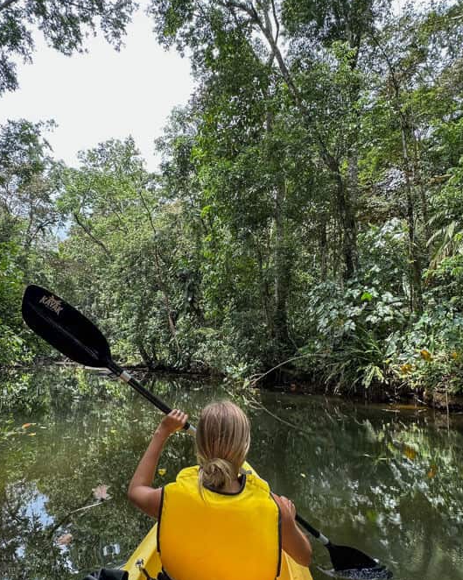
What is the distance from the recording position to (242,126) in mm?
10683

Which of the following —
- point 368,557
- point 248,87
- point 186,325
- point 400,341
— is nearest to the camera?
point 368,557

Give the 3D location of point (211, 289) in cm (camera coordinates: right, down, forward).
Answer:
(-64, 7, 1181)

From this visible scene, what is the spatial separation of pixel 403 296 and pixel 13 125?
40.8 feet

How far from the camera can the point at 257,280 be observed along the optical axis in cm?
1133

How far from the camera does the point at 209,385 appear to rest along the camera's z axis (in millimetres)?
11903

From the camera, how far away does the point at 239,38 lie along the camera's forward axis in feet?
35.4

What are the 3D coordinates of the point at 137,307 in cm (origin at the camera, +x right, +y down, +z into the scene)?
(-373, 75, 1527)

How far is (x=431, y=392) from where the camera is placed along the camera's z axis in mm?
7564

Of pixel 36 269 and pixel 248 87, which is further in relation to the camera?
pixel 36 269

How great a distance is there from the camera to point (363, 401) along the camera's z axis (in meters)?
8.74

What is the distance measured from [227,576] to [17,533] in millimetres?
2415

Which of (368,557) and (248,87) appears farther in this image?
(248,87)

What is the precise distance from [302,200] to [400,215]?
2.69 meters

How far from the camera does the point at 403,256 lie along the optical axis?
8.99 metres

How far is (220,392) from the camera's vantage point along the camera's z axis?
10.3 m

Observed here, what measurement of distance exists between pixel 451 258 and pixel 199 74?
8.77 metres

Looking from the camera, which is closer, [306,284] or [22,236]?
[306,284]

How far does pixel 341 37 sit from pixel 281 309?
274 inches

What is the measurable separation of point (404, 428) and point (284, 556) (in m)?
5.16

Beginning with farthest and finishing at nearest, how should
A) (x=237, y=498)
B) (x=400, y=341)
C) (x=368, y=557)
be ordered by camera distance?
1. (x=400, y=341)
2. (x=368, y=557)
3. (x=237, y=498)

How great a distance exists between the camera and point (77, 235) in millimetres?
20290

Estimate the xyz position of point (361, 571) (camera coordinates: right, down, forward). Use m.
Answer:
(0.82, 1.79, 2.36)
